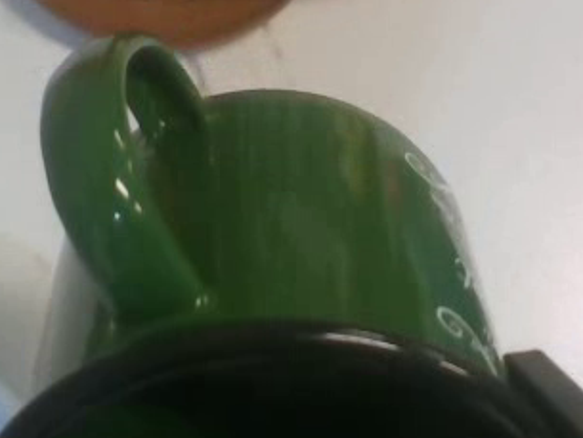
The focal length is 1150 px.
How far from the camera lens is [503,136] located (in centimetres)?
47.0

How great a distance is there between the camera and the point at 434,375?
13.9 centimetres

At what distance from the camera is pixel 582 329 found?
46.0 centimetres

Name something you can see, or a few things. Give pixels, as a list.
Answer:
- green mug (276, 213)

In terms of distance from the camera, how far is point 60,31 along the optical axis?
0.470 metres

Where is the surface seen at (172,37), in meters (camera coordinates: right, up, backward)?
(-0.047, 0.072, -0.460)

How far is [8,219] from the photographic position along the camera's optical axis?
0.459 m

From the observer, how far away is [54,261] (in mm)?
458

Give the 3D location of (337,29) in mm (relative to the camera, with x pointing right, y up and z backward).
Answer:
(19, 78, -474)

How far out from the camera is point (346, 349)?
13.7cm

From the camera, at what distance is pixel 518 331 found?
459mm

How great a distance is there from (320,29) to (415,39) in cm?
3.9
